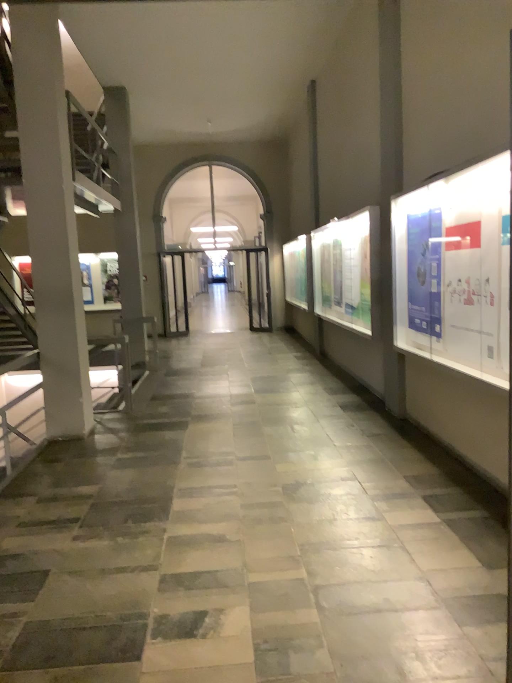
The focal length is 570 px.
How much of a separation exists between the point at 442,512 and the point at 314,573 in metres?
1.10

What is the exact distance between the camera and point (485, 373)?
12.1 ft

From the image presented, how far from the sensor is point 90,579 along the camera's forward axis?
2955 mm

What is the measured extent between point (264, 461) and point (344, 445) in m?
0.75

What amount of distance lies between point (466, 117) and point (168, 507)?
344cm

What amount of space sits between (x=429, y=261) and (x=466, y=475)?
69.6 inches

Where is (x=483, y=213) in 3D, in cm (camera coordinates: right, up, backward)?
(154, 82, -383)

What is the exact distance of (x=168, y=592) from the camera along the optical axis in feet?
9.18

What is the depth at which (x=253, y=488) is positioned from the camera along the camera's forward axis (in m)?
4.08

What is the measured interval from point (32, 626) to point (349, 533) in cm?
175

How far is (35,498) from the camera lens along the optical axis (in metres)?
4.12

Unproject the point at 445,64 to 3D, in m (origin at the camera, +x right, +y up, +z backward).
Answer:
(1.48, 2.09, -4.38)

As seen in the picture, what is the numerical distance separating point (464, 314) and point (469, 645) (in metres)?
2.40

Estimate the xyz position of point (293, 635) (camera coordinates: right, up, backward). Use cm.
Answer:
(17, -129, -243)

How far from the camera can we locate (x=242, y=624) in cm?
251

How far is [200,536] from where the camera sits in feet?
11.1

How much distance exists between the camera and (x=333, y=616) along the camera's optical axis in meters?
2.54

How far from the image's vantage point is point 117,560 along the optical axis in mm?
3135
